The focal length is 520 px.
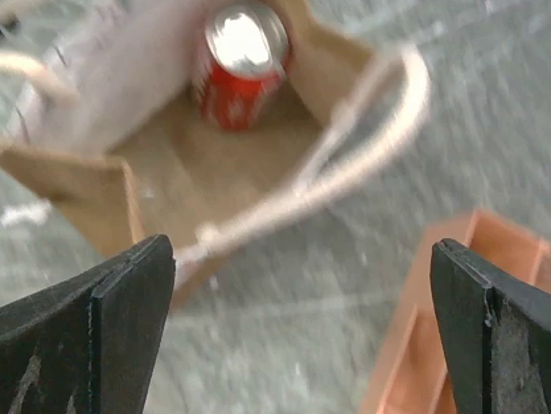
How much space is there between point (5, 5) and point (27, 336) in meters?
0.256

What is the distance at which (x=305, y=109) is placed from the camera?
1.516 ft

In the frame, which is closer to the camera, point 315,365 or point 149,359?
point 149,359

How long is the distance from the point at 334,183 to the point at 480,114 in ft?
1.154

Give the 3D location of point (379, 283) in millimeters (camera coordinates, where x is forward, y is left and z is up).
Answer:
(456, -93, -68)

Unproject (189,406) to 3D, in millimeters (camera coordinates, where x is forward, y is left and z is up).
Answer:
(412, 65, -153)

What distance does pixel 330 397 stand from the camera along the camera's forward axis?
43.2 cm

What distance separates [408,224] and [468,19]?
234 millimetres

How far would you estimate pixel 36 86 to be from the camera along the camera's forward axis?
28.2cm

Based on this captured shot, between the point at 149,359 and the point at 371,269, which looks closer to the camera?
the point at 149,359

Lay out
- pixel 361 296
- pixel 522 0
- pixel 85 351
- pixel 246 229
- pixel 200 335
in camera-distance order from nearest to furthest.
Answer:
1. pixel 85 351
2. pixel 246 229
3. pixel 200 335
4. pixel 361 296
5. pixel 522 0

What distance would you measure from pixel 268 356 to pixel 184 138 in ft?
0.633

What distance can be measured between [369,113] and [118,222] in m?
0.253

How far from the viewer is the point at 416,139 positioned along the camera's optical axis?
48.7 centimetres

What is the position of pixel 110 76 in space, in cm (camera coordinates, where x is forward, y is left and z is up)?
(34.2, 10.6, 8.5)

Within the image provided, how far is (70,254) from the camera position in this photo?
41.4 centimetres

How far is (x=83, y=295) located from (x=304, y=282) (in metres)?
0.355

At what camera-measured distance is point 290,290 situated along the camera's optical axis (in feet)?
1.446

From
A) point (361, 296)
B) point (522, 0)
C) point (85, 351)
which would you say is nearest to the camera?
point (85, 351)

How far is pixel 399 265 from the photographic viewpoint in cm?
46.2

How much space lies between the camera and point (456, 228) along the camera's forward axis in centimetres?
40.7

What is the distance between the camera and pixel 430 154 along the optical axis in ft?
1.599

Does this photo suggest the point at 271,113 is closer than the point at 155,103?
No
